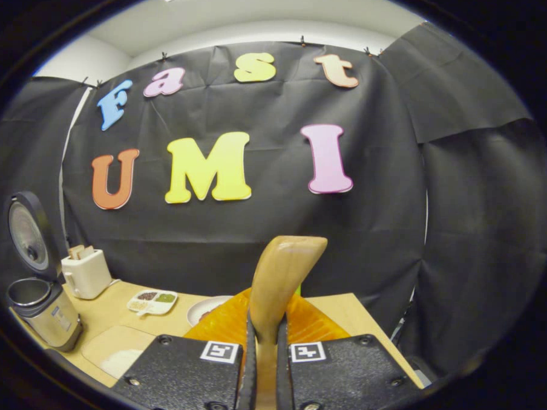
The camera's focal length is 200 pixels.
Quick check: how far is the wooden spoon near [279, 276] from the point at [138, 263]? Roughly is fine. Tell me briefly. ~0.85 m
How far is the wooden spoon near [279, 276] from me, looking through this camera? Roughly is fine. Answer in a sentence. I'd estimate 0.08 m.
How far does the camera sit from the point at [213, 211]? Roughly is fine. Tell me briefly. About 0.69 m from the camera.
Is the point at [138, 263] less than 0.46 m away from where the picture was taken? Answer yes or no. no
